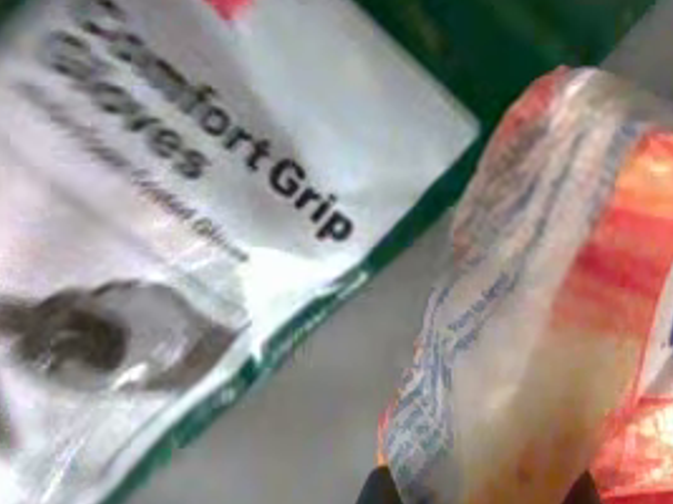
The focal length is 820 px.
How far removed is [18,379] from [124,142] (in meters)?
0.041

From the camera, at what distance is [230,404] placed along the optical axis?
0.147 meters

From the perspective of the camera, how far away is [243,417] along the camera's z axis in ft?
0.494

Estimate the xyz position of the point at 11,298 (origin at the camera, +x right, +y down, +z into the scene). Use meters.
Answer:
(-0.047, 0.007, 0.128)

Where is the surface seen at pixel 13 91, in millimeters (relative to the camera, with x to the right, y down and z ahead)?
(-43, -22, 117)

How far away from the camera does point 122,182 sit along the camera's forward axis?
12.4 centimetres

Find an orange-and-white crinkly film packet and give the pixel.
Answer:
(656, 343)

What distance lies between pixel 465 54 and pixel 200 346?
0.206 feet

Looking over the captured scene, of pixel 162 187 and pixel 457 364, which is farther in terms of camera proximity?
pixel 162 187

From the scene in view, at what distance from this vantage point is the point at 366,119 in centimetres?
12.7

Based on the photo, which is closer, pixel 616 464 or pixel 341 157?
pixel 616 464

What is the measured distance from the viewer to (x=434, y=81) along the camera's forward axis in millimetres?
126

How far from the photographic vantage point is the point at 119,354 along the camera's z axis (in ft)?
0.441

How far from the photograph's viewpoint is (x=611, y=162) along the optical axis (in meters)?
0.071

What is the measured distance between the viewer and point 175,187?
0.411 feet

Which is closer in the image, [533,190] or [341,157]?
[533,190]

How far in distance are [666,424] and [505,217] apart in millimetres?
30

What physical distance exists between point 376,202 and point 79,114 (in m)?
0.045
